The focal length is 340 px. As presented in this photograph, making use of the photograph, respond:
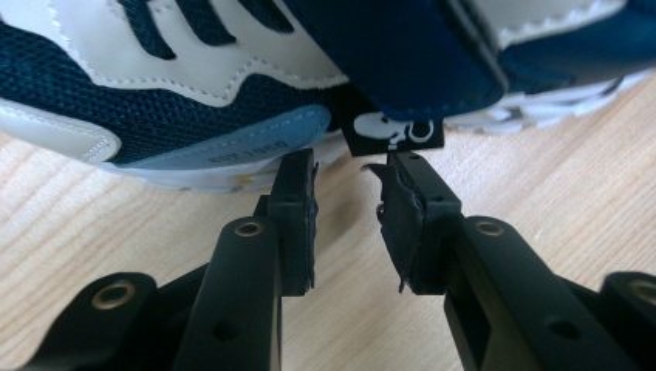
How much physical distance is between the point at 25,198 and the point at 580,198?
0.695 ft

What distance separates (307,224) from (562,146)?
11.4 centimetres

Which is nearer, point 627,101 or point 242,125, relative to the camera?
point 242,125

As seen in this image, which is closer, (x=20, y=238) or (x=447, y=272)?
(x=447, y=272)

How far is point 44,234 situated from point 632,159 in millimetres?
228

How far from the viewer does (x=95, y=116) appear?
0.073m

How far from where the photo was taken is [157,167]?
3.53 inches

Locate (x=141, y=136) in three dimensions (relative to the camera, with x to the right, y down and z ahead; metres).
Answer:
(-0.043, -0.011, 0.078)

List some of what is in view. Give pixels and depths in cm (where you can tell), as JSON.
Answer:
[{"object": "dark blue strap", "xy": [401, 62]}, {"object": "sneaker", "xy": [153, 99], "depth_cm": 7.3}]

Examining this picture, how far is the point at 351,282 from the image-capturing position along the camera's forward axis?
0.129 m

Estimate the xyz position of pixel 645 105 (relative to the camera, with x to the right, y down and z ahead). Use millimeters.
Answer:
(127, -31, 133)

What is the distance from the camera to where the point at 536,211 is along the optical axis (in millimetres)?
132

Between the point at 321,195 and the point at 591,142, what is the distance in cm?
11.0

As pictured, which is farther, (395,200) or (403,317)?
(403,317)

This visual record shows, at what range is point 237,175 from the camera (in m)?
0.109

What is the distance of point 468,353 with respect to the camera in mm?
69

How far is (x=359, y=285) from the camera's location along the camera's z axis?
12.9 centimetres

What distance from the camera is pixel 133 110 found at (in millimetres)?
74
